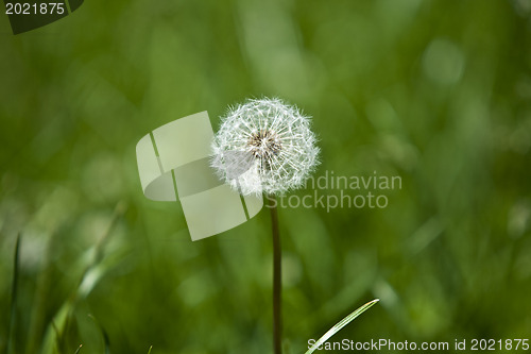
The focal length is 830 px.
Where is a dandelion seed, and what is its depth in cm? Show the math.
Position in the image: (264, 147)
Endpoints: (212, 150), (314, 145)
Size in the image = √((314 - 212)² + (150 - 145)²) = 102 px
Actual size ≈ 4.2 cm
Depth = focal length · actual size / size in the image = 830 · 4.2 / 102 = 34.2 cm
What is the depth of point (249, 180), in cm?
33.6
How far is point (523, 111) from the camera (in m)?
0.491
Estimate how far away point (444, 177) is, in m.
0.481
